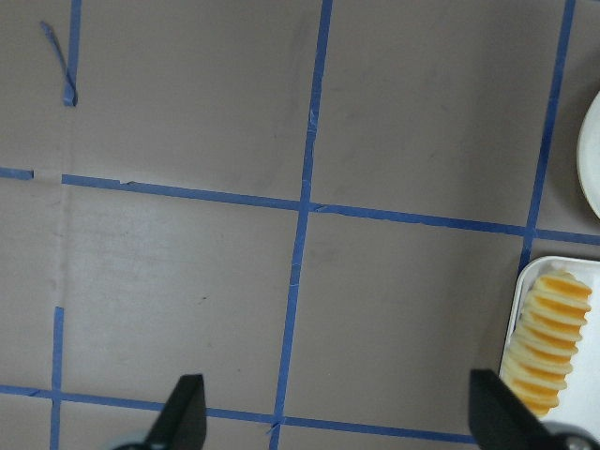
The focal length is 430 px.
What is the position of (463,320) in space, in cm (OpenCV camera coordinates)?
(17.0, 10.6, 46.6)

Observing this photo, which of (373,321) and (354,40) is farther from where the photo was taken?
(373,321)

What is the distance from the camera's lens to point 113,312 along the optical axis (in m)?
0.463

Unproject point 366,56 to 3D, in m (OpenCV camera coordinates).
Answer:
(0.060, -0.164, 0.428)

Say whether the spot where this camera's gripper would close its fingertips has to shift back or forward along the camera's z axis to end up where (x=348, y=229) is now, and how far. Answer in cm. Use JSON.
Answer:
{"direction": "forward", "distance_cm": 29.2}

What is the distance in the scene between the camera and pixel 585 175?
1.409 feet

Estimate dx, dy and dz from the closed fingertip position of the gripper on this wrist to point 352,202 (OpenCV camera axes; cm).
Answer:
(3.8, -8.1, 28.9)

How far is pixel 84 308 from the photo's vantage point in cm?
46.2

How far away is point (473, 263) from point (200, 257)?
289 millimetres

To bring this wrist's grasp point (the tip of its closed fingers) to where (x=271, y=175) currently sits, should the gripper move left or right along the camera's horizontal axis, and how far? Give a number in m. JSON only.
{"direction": "left", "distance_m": 0.046}

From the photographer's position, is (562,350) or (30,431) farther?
(30,431)

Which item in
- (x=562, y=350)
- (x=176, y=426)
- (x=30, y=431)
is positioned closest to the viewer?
(x=176, y=426)

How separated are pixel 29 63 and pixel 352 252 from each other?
1.235 feet

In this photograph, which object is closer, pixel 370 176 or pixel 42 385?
pixel 370 176

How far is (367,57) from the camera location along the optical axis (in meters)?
0.428

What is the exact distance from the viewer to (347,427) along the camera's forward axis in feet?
1.583

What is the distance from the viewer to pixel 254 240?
17.84 inches

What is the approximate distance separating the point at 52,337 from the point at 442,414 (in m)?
0.434

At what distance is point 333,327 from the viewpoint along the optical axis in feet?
1.531

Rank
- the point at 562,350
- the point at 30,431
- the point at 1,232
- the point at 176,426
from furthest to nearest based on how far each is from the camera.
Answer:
the point at 30,431
the point at 1,232
the point at 562,350
the point at 176,426

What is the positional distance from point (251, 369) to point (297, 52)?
0.335 metres

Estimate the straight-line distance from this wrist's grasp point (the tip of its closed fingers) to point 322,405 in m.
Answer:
0.349

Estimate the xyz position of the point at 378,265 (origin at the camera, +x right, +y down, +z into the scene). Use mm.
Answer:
(77, 46, 457)

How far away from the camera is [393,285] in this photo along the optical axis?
460mm

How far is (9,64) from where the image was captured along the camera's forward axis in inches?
16.83

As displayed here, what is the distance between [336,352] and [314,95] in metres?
0.273

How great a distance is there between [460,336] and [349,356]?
4.83 inches
